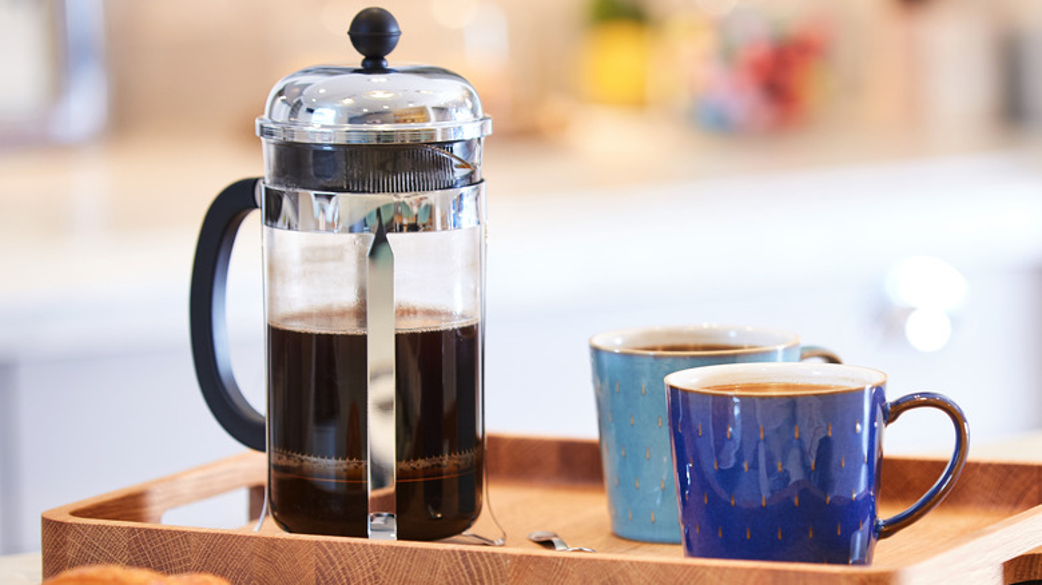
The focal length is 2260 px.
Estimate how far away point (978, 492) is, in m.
1.134
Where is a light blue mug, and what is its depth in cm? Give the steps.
Position in the image: (648, 413)
Endpoints: (613, 530), (712, 325)
Apparent size = √((712 - 613)² + (530 - 325)²) = 228 px
Actual size ≈ 11.0 cm
Distance from the camera = focal length × actual size / apparent size = 2260 × 11.0 / 228 = 109.0 cm
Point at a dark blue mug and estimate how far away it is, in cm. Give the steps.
Position in the image: (791, 460)
Endpoints: (673, 457), (965, 462)
Apparent size = √((965 - 673)² + (462 - 457)²) = 292 px
Actual size ≈ 12.3 cm
Distance from the camera = focal length × actual size / apparent size = 2260 × 12.3 / 292 = 95.2 cm
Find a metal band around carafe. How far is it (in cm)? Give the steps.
Position in the image: (366, 211)
Endpoints: (262, 209), (481, 209)
Apparent size = 481 - 262 = 219 px
Actual size ≈ 9.9 cm
Distance from the camera = focal length × actual size / apparent size = 2260 × 9.9 / 219 = 102.2 cm
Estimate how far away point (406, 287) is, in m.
1.031
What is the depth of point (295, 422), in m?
1.036
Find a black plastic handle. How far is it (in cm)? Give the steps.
Position in the image: (215, 321)
Endpoints: (218, 195), (229, 433)
Apparent size = √((229 - 218)² + (433 - 195)²) = 238 px
Actual size ≈ 11.2 cm
Distance from the camera = focal length × actual size / apparent size = 2260 × 11.2 / 238 = 106.4 cm
